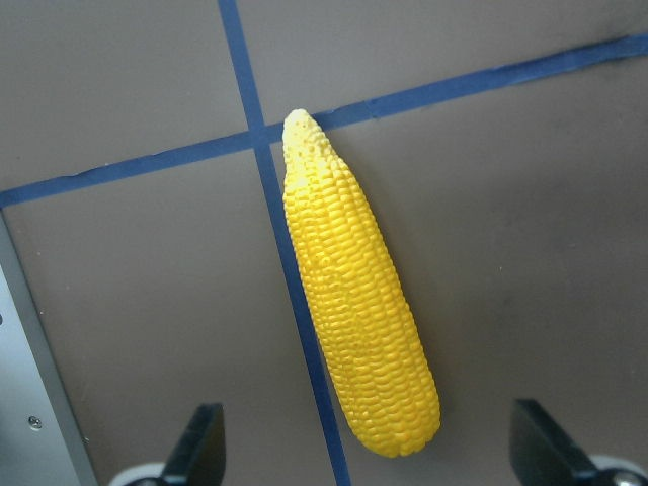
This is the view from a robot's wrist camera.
* **TCP advance needed to reach the corn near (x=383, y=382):** 7 centimetres
